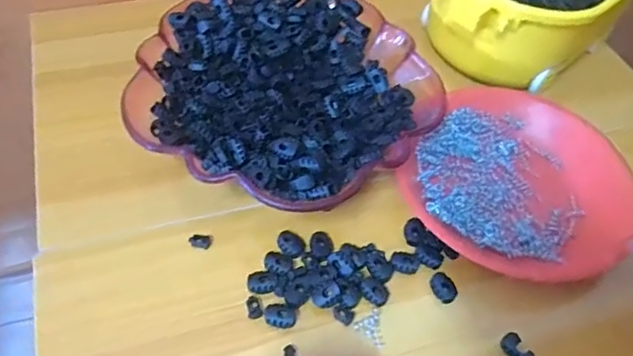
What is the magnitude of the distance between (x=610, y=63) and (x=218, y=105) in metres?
0.431

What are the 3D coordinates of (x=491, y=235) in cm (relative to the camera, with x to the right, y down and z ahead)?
(13.6, 4.5, 42.5)

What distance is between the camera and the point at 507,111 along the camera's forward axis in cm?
50.9

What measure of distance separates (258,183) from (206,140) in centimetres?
6.7

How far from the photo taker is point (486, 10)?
1.533 ft

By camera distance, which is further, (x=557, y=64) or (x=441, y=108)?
(x=557, y=64)

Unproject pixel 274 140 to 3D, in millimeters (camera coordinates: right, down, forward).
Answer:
(-33, -29, 421)

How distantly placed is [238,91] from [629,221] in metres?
0.333

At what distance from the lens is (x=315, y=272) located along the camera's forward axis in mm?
399

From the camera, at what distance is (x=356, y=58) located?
508 mm

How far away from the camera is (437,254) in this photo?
1.378ft

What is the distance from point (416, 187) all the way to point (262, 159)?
0.419 ft

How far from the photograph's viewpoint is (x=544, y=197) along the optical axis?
18.32 inches

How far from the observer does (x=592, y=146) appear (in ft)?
1.585

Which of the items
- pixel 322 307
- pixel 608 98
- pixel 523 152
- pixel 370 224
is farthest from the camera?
pixel 608 98

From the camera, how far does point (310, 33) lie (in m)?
0.500

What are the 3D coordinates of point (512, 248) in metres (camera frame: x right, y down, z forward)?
(0.149, 0.054, 0.418)

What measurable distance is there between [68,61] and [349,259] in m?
0.337

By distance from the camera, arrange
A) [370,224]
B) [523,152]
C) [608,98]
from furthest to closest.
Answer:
[608,98], [523,152], [370,224]

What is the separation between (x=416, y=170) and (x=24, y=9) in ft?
1.451

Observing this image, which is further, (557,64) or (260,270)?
(557,64)

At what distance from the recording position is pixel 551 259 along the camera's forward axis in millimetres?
415
